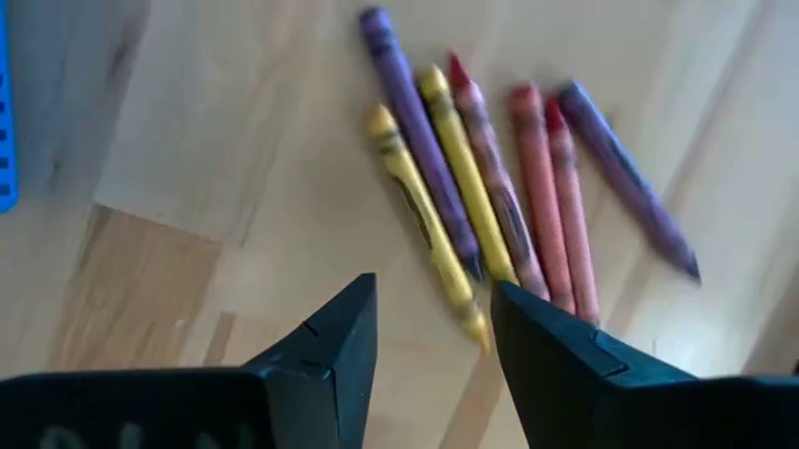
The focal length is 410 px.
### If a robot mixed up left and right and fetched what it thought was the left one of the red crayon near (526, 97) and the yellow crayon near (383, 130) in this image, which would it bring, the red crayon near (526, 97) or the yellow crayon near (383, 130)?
the red crayon

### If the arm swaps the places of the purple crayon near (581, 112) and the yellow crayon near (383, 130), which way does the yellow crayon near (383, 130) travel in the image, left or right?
right

